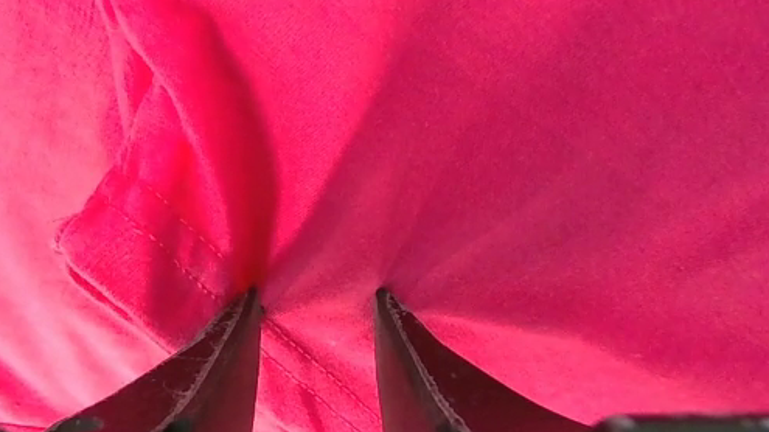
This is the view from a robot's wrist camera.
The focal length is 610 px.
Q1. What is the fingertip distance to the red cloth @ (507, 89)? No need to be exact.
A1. around 69 mm

